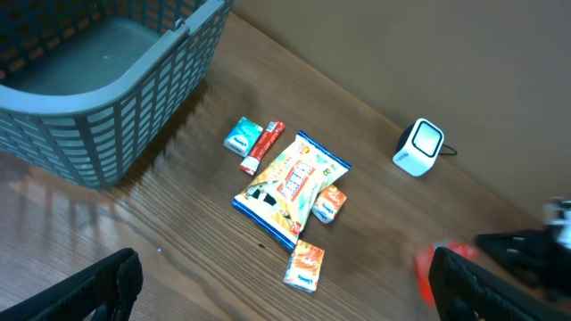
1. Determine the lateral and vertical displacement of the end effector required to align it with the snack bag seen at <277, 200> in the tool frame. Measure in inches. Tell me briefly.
You'd move 0.6 inches to the left and 9.0 inches down.
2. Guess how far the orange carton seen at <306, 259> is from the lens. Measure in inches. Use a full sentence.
The orange carton seen at <306, 259> appears at a camera distance of 19.7 inches.
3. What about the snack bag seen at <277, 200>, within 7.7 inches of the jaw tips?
no
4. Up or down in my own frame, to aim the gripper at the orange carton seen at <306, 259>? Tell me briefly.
You'd move down.
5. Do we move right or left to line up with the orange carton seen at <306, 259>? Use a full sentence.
From the hand's current position, the orange carton seen at <306, 259> is to the right.
